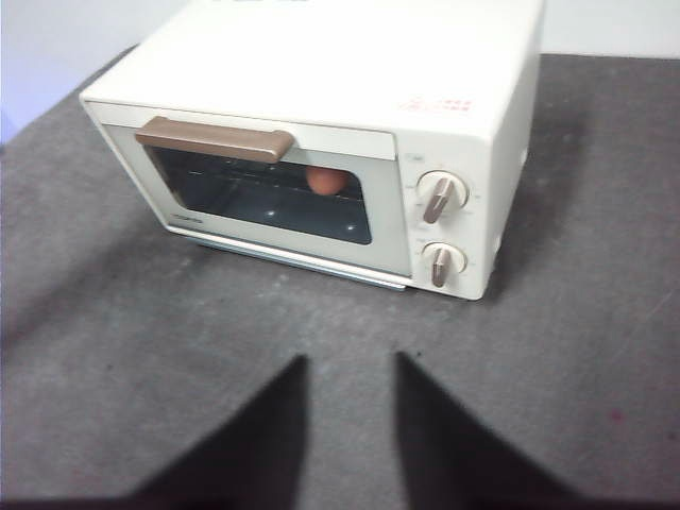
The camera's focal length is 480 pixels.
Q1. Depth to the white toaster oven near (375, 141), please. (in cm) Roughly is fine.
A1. 33

